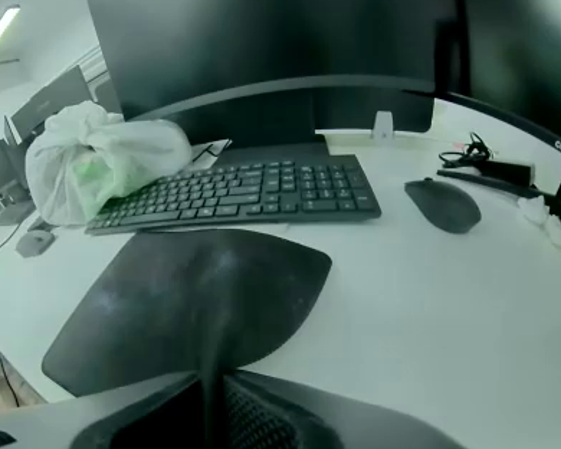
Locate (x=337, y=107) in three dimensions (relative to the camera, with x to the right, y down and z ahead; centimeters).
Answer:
(13.1, -25.3, 47.0)

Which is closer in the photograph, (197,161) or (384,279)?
(384,279)

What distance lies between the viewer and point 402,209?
267 mm

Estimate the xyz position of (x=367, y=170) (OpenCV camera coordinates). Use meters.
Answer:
(0.139, -0.086, 0.354)

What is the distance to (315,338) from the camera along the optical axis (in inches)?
5.77

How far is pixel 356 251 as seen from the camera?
0.215 meters

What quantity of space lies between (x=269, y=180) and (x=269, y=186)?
0.013m

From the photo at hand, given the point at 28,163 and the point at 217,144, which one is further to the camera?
the point at 217,144

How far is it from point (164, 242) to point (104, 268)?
0.290ft

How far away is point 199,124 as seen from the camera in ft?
1.677

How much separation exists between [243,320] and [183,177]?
0.879 ft

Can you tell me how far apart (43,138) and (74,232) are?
18.4 centimetres

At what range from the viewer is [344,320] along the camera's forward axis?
6.22 inches

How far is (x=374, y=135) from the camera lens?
0.481 metres

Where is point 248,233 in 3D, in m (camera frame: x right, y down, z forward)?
(-0.033, 0.009, 0.228)

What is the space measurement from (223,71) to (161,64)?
11.3cm

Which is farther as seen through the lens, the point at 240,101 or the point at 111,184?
the point at 240,101

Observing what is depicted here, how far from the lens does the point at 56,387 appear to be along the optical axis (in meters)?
0.086

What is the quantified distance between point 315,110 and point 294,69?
173 millimetres

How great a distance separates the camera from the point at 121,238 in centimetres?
25.5

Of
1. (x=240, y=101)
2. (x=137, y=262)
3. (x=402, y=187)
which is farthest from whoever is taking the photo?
(x=240, y=101)

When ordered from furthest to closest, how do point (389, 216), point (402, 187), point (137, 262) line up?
point (402, 187) → point (389, 216) → point (137, 262)

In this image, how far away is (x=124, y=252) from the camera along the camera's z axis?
22.5 cm
